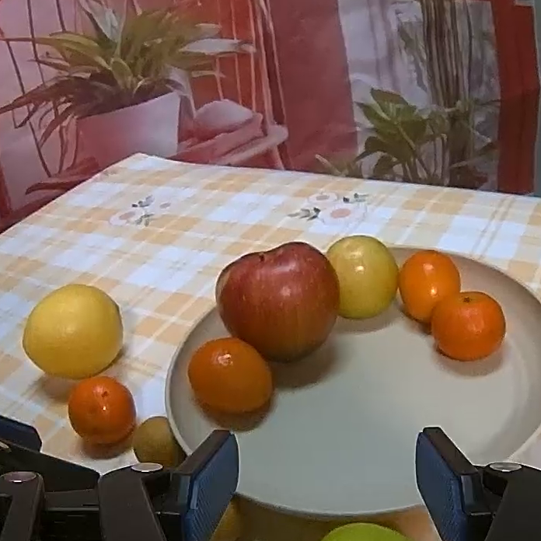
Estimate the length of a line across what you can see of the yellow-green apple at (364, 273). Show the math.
Real size ≈ 4.8 cm
Edge pixels: (356, 235), (374, 316)
Size in pixels = √((374 − 356)² + (316 − 235)²) = 83 px
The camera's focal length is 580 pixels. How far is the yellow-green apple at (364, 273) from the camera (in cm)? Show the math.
Distance from the camera = focal length × real size / size in pixels = 580 × 4.8 / 83 = 33.5 cm
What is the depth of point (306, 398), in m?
0.291
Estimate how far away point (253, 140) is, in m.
0.810
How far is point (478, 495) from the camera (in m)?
0.098
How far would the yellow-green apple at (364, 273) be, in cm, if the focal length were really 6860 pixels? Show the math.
Distance from the camera = focal length × real size / size in pixels = 6860 × 4.8 / 83 = 396.7 cm
